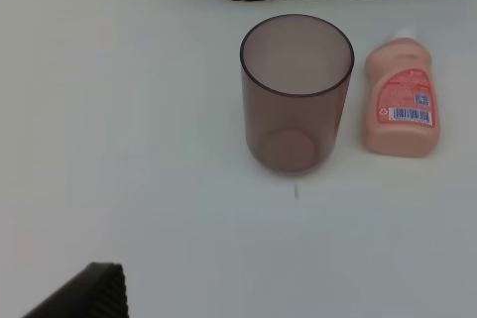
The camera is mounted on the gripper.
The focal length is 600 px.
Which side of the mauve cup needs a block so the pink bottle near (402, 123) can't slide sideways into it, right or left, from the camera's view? Right
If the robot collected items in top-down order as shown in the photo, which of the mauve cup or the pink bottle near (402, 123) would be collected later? The pink bottle
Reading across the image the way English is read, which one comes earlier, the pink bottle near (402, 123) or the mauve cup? The mauve cup
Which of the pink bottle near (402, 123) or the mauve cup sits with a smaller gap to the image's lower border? The pink bottle
